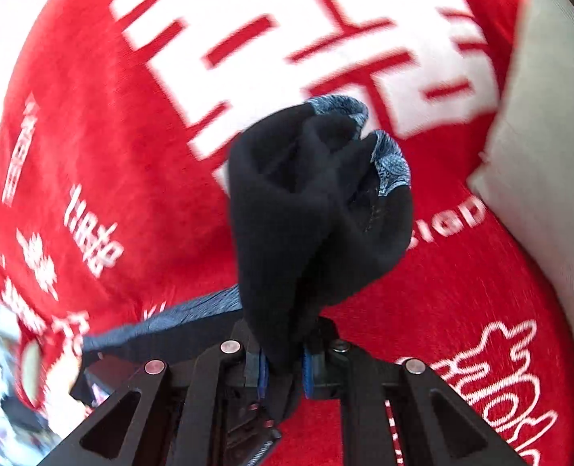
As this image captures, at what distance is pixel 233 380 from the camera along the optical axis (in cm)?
6.9

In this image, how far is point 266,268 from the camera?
0.065 metres

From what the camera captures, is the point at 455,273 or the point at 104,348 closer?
the point at 455,273

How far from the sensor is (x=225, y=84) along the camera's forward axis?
0.626 ft

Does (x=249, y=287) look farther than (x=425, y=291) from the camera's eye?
No

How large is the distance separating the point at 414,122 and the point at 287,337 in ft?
0.792

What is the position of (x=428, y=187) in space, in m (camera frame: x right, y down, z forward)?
(0.163, -0.052, 0.242)

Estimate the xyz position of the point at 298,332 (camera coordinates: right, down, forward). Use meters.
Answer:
(0.004, 0.036, 0.083)

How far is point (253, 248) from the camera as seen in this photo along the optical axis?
2.48 inches

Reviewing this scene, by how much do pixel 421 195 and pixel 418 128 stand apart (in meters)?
0.075

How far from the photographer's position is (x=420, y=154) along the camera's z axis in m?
0.233

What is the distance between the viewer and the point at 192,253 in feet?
1.111

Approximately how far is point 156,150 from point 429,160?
30.8cm

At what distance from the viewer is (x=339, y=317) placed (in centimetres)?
22.9

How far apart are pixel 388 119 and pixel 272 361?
234 millimetres

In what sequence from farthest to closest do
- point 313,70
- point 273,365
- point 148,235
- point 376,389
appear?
point 148,235 > point 313,70 > point 273,365 > point 376,389

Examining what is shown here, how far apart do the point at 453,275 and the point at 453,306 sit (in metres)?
0.031

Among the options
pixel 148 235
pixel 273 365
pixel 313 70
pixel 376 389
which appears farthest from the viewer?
pixel 148 235

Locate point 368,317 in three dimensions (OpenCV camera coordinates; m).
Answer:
(0.078, 0.081, 0.216)

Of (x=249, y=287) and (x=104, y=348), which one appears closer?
(x=249, y=287)

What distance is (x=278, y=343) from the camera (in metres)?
0.081

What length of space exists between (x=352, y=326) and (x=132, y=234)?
31.8 cm

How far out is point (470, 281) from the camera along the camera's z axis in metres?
0.184
